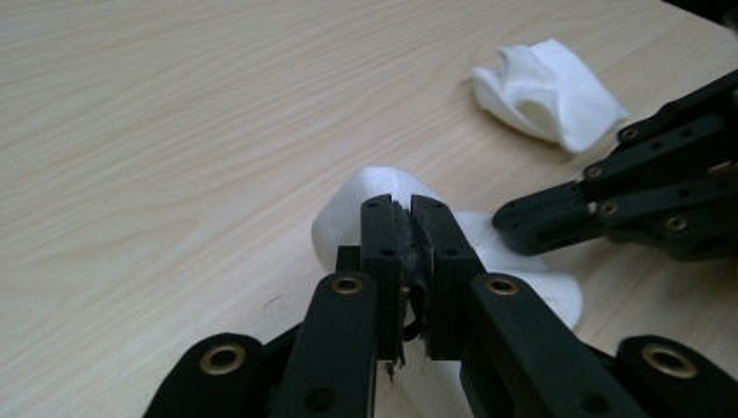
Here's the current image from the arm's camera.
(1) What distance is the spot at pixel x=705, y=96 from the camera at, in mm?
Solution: 151
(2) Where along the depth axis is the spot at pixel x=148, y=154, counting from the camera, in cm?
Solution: 21.1
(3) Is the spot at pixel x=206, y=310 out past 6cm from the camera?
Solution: Yes.
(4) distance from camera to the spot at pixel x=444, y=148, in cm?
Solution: 23.4
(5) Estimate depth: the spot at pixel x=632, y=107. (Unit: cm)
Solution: 27.8
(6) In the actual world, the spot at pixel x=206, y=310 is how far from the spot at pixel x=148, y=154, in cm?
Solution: 10.5
